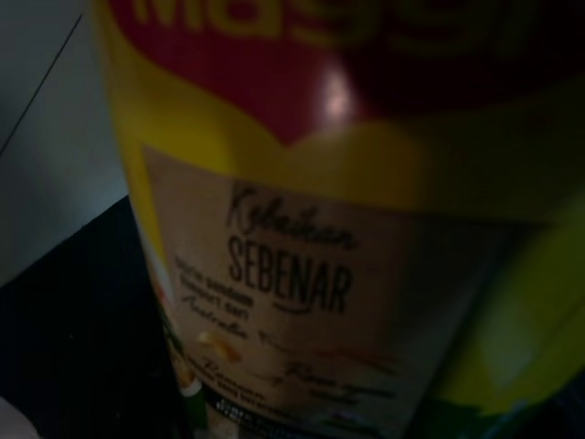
In camera coordinates, the spot at pixel [464, 372] has a depth of 0.062 m.
In this photo, of the spot at pixel [442, 40] and the spot at pixel [409, 386], the one closer to the camera is the spot at pixel [442, 40].
The distance from the camera to the spot at pixel [222, 319] is 0.066 m.
The spot at pixel [440, 319] and the spot at pixel [442, 40] sit about 0.040 m from each other.
The estimated depth of the spot at pixel [340, 381] from the camera is 0.066 m.
A straight line from the spot at pixel [464, 372] to the spot at pixel [430, 199] would be 0.034 m long.
The distance from the camera to the spot at pixel [430, 199] is 0.049 m.
